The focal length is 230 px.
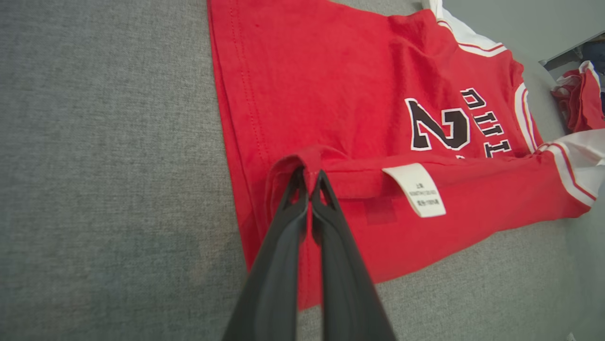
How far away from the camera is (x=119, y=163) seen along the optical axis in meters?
0.109

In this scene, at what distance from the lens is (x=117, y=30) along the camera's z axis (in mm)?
124

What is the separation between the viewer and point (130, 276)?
0.101 meters

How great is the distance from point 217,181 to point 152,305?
0.063 metres

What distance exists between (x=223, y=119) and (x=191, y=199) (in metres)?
0.047

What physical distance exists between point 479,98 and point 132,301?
335 mm

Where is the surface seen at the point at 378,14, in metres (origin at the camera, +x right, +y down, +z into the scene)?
(0.073, -0.139, 0.214)

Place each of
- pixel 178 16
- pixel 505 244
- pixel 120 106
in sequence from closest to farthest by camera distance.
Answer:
pixel 120 106
pixel 178 16
pixel 505 244

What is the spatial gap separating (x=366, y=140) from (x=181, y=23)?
0.466ft

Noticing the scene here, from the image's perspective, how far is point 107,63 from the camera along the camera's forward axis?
118mm

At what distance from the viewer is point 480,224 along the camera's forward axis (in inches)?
7.25

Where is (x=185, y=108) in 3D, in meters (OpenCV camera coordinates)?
(-0.063, -0.030, 0.127)

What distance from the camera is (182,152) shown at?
4.75 inches

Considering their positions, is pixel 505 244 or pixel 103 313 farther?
pixel 505 244

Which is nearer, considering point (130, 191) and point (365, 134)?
point (130, 191)

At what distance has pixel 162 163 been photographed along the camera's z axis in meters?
0.116

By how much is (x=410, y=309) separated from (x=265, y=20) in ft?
0.727

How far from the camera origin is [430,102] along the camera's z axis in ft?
0.661

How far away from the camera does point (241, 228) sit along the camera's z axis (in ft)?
0.395

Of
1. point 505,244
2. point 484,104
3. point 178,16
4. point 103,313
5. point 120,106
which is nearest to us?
point 103,313

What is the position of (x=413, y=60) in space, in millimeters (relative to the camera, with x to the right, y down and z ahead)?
(100, -90, 202)

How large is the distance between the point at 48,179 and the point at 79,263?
3.9 cm
